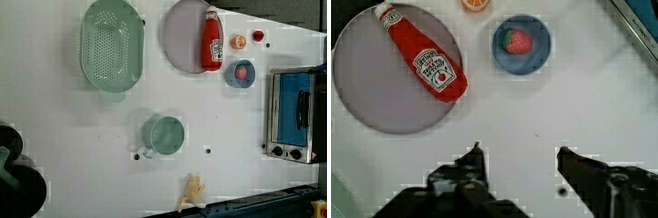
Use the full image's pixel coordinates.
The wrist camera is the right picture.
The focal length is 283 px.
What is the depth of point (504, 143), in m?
0.553
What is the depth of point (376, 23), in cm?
53.1
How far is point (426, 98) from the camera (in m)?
0.547
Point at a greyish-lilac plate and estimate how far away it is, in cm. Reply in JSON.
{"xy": [374, 86], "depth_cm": 53.9}
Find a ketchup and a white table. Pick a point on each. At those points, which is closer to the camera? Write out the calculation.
Ketchup: at (425, 59), depth: about 49.1 cm
White table: at (544, 110), depth: about 56.1 cm
Depths: 49.1 < 56.1
Closer: ketchup
